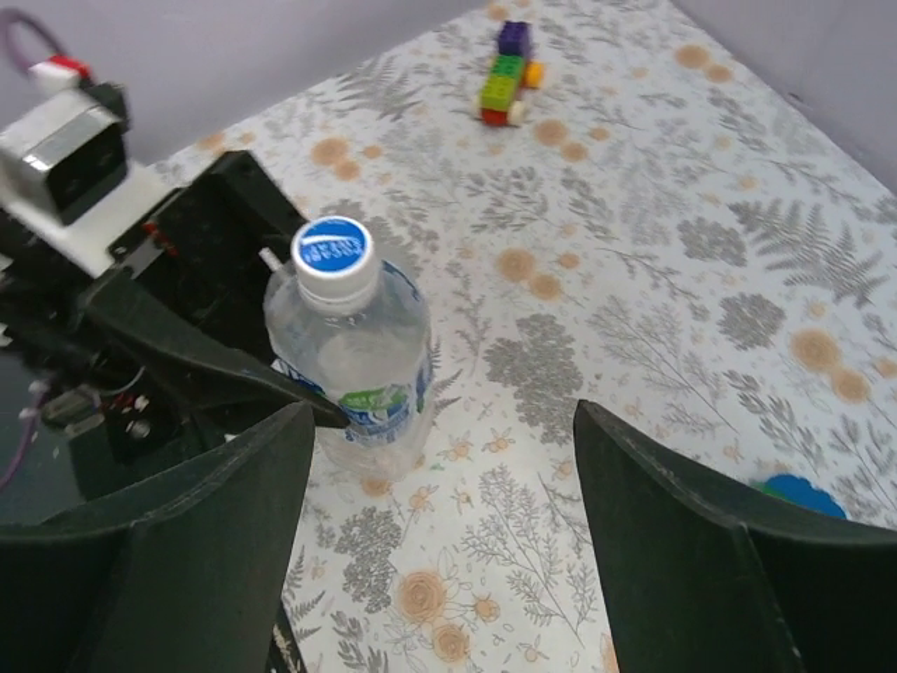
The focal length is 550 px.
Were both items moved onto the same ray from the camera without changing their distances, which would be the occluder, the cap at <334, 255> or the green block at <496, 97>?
the cap

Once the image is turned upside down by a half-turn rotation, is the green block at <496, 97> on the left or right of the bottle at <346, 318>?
left

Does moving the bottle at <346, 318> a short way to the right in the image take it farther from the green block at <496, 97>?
no

